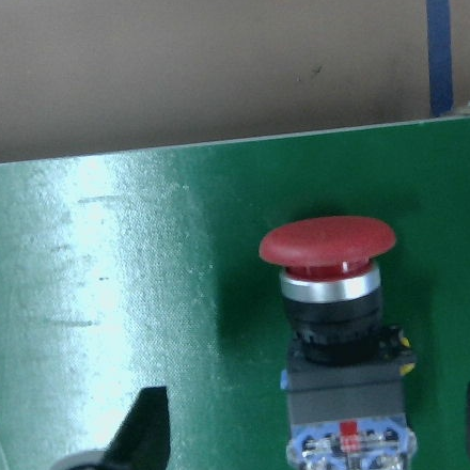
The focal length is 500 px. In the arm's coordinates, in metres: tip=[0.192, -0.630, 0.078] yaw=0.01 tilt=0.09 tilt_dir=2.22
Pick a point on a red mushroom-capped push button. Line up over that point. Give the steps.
Red mushroom-capped push button: at (331, 247)
Going straight down, the gripper lands at: (314, 396)
Gap right in the image ≈ 0.005 m
Gap up in the image ≈ 0.050 m
Image right, in the arm's axes = (cos(yaw), sin(yaw)) = (cos(0.01), sin(0.01)) = (1.000, 0.010)
Image up, in the arm's axes = (-sin(yaw), cos(yaw)) = (-0.010, 1.000)
Move = gap right * image right + gap up * image up = 0.005 * (1.000, 0.010) + 0.050 * (-0.010, 1.000) = (0.005, 0.050) m
Goal = tip + move = (0.192, -0.630) + (0.005, 0.050) = (0.197, -0.580) m
Length of the move = sqrt(0.005^2 + 0.050^2) = 0.050 m
Lined up before the move (within 0.02 m)? 0.050 >= 0.02, so no
